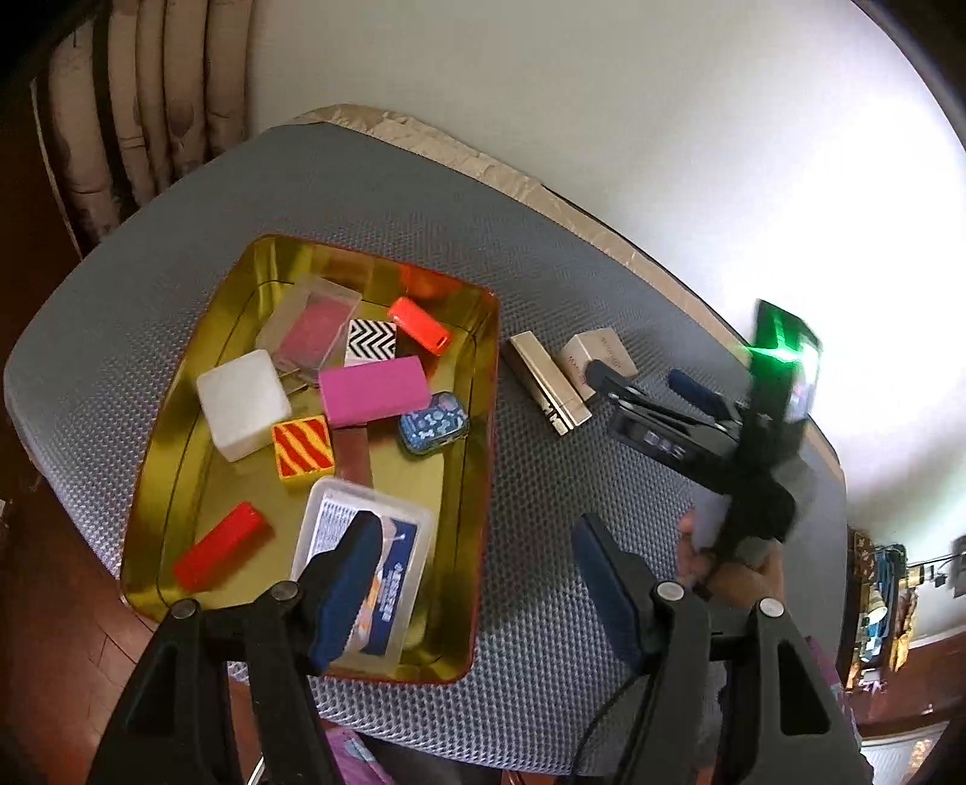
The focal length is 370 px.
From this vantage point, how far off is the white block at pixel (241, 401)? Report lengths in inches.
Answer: In this image, the depth of the white block at pixel (241, 401) is roughly 6.8 in.
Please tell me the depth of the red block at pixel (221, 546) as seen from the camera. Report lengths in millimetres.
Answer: The z-distance from the camera to the red block at pixel (221, 546) is 142 mm.
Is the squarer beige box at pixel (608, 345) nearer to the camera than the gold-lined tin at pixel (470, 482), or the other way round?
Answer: Measured from the camera, the closer of the gold-lined tin at pixel (470, 482) and the squarer beige box at pixel (608, 345) is the gold-lined tin.
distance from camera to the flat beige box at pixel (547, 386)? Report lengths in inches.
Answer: In this image, the depth of the flat beige box at pixel (547, 386) is roughly 10.6 in.
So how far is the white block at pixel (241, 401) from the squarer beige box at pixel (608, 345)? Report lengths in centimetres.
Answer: The distance separating the white block at pixel (241, 401) and the squarer beige box at pixel (608, 345) is roughly 25.7 cm.
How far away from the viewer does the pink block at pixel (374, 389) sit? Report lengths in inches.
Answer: The estimated depth of the pink block at pixel (374, 389) from the camera is 7.9 in.
